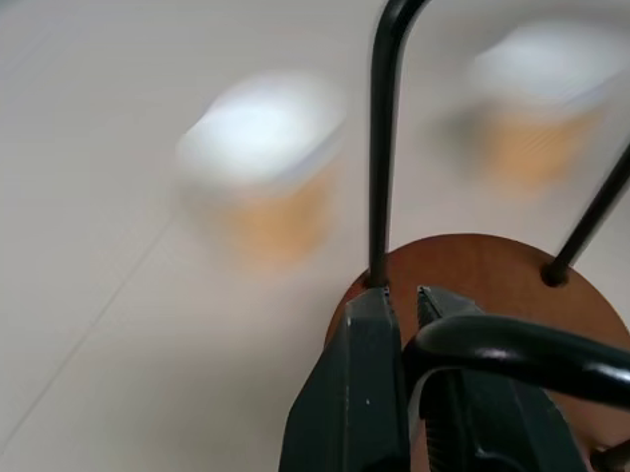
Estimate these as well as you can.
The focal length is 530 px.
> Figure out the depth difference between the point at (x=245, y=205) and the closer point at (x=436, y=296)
My estimate is 18.1cm.
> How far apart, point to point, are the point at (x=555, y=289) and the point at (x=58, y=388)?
About 25.9cm, straight-line.
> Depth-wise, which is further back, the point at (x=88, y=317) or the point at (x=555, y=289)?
the point at (x=88, y=317)
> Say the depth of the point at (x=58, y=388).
It's about 28.8cm away.
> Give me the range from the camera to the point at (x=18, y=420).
It's roughly 27.7cm from the lens.
